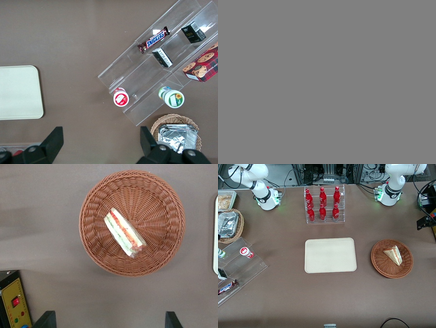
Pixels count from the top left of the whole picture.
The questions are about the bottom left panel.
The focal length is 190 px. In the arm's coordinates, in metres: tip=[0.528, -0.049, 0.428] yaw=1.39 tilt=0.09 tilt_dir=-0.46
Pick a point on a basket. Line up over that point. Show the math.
Basket: at (97, 208)
Going straight down, the gripper lands at: (123, 242)
Error right in the image ≈ -0.078 m
Error up in the image ≈ 0.084 m
Image right, in the arm's axes = (cos(yaw), sin(yaw)) = (cos(1.39), sin(1.39)) = (0.180, 0.984)
Image up, in the arm's axes = (-sin(yaw), cos(yaw)) = (-0.984, 0.180)
Move = error right * image right + error up * image up = -0.078 * (0.180, 0.984) + 0.084 * (-0.984, 0.180) = (-0.097, -0.062) m
Goal = tip + move = (0.528, -0.049) + (-0.097, -0.062) = (0.431, -0.111) m
Length of the move = sqrt((-0.097)^2 + (-0.062)^2) = 0.115 m
Lined up before the move (within 0.02 m)? 0.115 >= 0.02, so no
